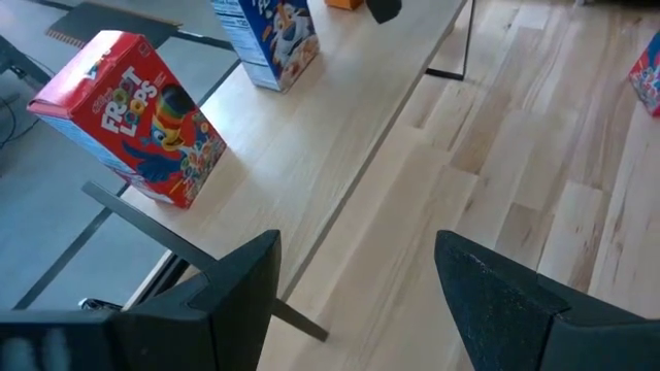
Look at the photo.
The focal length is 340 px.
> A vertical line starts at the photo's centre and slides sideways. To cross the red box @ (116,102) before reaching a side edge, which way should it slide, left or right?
left
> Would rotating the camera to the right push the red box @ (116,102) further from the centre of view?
yes
